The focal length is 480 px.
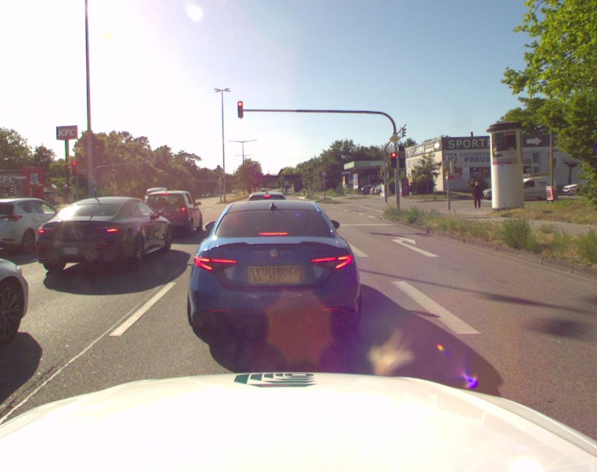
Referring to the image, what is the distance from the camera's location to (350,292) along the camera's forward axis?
483cm

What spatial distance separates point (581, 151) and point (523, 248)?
707 cm

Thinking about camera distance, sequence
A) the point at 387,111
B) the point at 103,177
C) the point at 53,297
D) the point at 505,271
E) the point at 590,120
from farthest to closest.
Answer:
the point at 103,177 → the point at 387,111 → the point at 590,120 → the point at 505,271 → the point at 53,297

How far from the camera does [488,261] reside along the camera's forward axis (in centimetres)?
1057

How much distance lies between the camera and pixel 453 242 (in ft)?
46.5

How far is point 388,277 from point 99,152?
68.3 metres

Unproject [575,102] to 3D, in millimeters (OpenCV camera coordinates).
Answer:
(9066, -4402, 16261)

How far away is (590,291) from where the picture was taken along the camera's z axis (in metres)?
7.52

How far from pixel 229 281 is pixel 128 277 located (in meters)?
4.58

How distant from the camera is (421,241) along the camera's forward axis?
14.4 metres

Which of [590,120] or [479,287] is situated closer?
[479,287]

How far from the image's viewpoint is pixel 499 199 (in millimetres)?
23077

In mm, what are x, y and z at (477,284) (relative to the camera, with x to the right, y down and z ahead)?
(2819, 728, 8079)

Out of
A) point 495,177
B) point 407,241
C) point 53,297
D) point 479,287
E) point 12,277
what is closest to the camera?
point 12,277

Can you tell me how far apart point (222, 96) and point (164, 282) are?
5537cm

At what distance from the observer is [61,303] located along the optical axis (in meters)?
6.65

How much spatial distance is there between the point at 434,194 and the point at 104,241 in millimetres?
44302

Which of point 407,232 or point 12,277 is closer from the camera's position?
point 12,277

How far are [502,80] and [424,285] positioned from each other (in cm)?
2166

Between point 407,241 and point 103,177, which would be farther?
point 103,177

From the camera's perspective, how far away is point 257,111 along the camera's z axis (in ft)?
79.6

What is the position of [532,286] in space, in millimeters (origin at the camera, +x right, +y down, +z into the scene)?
(3599, 744, 7921)

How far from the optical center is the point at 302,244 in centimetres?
472
